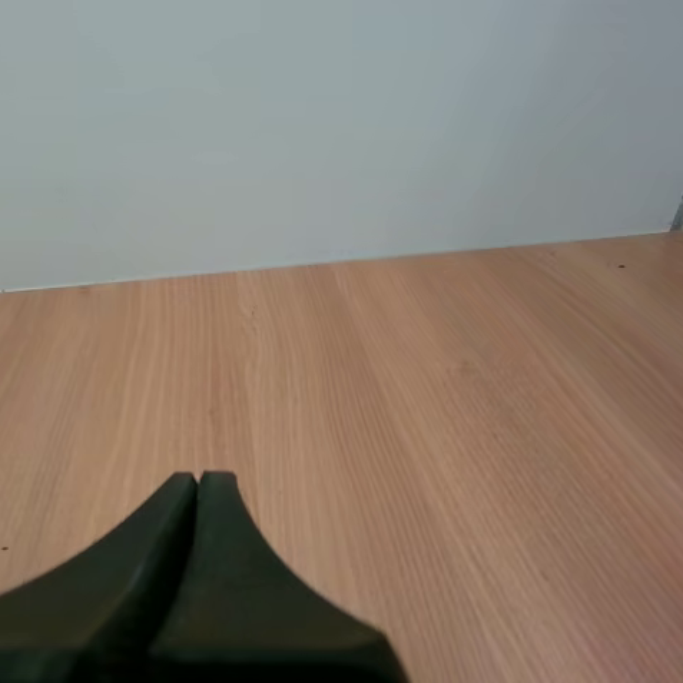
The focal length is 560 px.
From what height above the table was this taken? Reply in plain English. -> It's 223mm up.
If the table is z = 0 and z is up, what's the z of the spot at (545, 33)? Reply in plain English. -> Its height is 171mm.
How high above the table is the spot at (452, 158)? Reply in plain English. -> Its height is 83mm.
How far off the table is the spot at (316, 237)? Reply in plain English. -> Its height is 24mm.
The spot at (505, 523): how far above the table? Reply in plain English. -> It's 0mm up.
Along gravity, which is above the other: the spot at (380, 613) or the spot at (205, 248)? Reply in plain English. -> It's the spot at (205, 248).
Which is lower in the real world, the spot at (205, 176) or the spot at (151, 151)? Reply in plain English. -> The spot at (205, 176) is lower.
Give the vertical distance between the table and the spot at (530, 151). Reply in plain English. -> Its height is 84mm.
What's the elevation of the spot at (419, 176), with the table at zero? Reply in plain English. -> It's 70mm up.
